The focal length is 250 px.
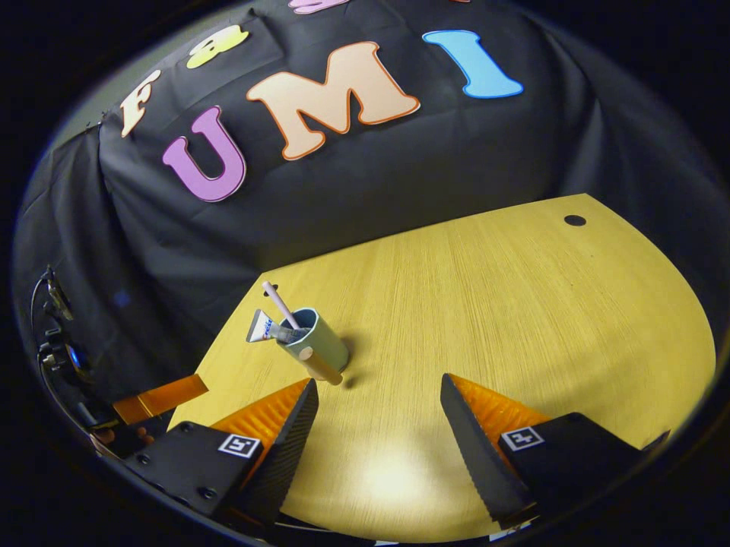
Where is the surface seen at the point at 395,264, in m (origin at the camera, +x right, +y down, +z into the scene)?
(0.069, -0.025, 0.556)

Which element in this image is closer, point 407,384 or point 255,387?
point 407,384

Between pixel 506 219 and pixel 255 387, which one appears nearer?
pixel 255 387

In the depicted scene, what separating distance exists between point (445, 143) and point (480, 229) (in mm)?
242

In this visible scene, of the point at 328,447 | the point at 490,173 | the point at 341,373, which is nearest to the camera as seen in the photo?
the point at 328,447

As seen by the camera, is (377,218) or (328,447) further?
(377,218)

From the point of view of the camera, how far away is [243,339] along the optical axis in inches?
21.74

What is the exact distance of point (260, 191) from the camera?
55.6cm

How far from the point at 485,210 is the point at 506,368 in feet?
1.522

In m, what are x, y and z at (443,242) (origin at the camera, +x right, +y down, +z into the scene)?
(0.182, -0.082, 0.541)

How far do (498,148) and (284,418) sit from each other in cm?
63.7

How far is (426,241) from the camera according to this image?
0.577 meters

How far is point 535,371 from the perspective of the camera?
221 mm

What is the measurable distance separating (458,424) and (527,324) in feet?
0.840

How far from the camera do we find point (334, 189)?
54.8 centimetres

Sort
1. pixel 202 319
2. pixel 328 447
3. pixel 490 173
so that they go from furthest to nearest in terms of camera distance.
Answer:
pixel 202 319
pixel 490 173
pixel 328 447

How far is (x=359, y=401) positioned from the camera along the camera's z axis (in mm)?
300

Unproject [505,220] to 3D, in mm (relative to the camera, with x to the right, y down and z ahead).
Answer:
(336, -148, 506)

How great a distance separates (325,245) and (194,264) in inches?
19.43

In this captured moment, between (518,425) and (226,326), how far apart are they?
766 millimetres

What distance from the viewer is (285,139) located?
46.1 centimetres

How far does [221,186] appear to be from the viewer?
21.08 inches

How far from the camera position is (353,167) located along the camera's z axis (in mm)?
508
